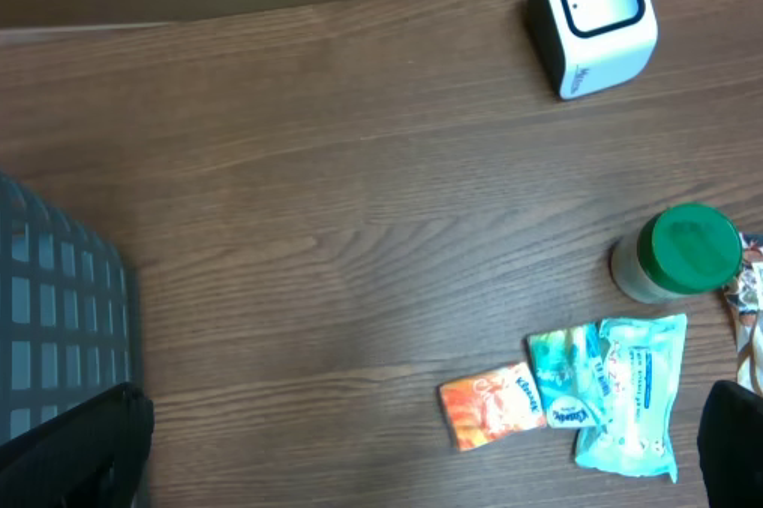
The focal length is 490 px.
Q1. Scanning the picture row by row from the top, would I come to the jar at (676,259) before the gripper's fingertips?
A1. Yes.

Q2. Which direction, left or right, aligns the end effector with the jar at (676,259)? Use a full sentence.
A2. The lateral correction needed for the jar at (676,259) is to the right.

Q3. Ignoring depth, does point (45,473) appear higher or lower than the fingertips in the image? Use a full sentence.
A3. In the image, point (45,473) appears lower than the fingertips.

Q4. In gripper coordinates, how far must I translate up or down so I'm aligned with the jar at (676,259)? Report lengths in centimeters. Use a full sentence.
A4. In the gripper's frame, the vertical correction needed to align with the jar at (676,259) is 9.5 centimeters down.

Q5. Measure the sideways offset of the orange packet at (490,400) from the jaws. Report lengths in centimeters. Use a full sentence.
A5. The TCP must translate sideways to align with the orange packet at (490,400), by 6.3 centimeters to the right.

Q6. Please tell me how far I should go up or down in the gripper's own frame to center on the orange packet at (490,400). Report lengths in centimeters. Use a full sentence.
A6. In the end effector's frame, the vertical correction needed to align with the orange packet at (490,400) is 20.9 centimeters down.

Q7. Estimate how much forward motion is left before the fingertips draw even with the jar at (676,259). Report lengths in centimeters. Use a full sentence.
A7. The approach depth from the fingertips to the jar at (676,259) is about 23.8 centimeters.

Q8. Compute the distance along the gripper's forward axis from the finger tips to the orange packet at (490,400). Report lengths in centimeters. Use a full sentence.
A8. The along-axis distance from the fingertips to the orange packet at (490,400) works out to 21.6 centimeters.

